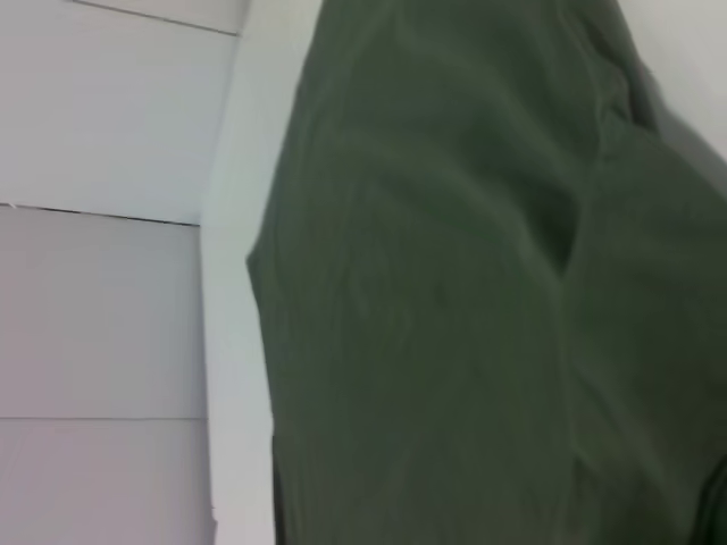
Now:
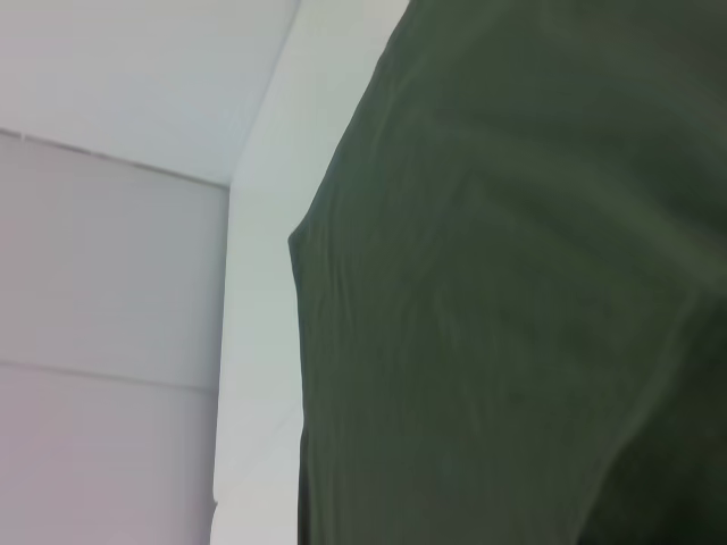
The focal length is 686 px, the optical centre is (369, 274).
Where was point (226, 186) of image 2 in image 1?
[196, 224]
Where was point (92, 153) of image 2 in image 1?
[64, 211]
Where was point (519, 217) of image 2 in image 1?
[399, 200]
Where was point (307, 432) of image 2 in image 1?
[275, 431]
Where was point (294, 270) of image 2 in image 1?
[253, 288]
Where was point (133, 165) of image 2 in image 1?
[104, 216]
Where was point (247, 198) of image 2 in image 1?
[213, 232]
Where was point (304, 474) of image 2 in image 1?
[276, 468]
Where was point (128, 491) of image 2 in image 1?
[132, 521]
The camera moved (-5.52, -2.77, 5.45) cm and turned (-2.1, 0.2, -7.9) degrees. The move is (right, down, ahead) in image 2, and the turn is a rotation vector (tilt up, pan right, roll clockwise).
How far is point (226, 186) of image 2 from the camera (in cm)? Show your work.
Match in image 1: (196, 224)
Lens distortion: small
Without the rotation = (196, 224) rotated by (2.1, -0.2, 7.9) degrees = (203, 175)
Parallax in x = 203 − 226 = -23 px
Pixels from centre = 203 − 369 = -166 px
Depth = (focal length × move right − pixels from centre × move ahead) ÷ parallax = (686 × (-5.52) − (-166) × 5.45) ÷ (-23) = (-3786.72 − (-904.7)) ÷ (-23) = -2882.02 ÷ (-23) = 125.3 cm
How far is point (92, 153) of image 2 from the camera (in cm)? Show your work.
Match in image 1: (64, 211)
Lens distortion: small
Without the rotation = (64, 211) rotated by (2.1, -0.2, 7.9) degrees = (73, 144)
Parallax in x = 73 − 92 = -19 px
Pixels from centre = 73 − 369 = -296 px
Depth = (focal length × move right − pixels from centre × move ahead) ÷ parallax = (686 × (-5.52) − (-296) × 5.45) ÷ (-19) = (-3786.72 − (-1613.2)) ÷ (-19) = -2173.52 ÷ (-19) = 114.4 cm
